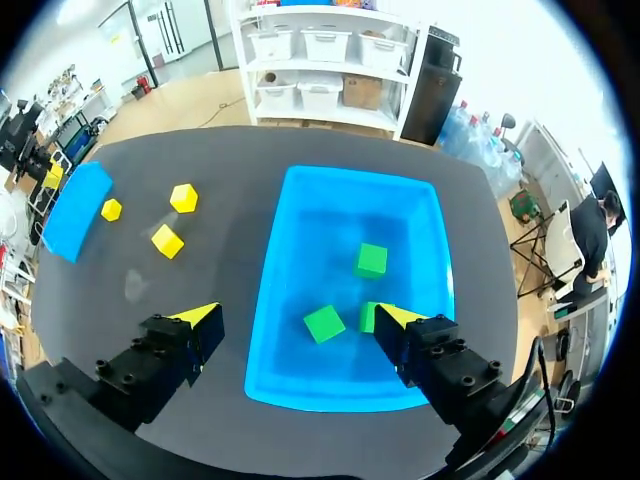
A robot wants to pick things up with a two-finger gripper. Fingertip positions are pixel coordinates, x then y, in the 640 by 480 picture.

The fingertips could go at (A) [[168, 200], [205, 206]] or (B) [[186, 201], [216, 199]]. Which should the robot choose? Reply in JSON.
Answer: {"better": "A", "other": "finger_hits_object"}

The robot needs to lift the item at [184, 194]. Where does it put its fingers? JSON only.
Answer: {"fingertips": [[175, 218], [196, 186]]}

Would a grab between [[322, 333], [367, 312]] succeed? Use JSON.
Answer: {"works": false, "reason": "finger_hits_object"}

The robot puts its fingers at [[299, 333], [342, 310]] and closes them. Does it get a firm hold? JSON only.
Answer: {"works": true}

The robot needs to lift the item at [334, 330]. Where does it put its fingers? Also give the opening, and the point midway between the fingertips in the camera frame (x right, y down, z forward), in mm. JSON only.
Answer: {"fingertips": [[300, 336], [344, 313]], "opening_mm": 52, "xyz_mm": [16, 94, 202]}

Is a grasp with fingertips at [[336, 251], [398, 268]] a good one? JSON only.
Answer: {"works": true}

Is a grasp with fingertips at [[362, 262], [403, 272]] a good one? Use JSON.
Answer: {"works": false, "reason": "finger_hits_object"}

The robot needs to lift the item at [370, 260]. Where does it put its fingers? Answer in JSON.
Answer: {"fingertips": [[345, 260], [388, 269]]}

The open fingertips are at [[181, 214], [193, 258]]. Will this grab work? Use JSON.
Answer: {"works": false, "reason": "slips"}

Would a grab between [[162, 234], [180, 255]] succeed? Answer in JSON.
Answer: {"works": true}

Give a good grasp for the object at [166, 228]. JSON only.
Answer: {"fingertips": [[167, 223], [176, 268]]}

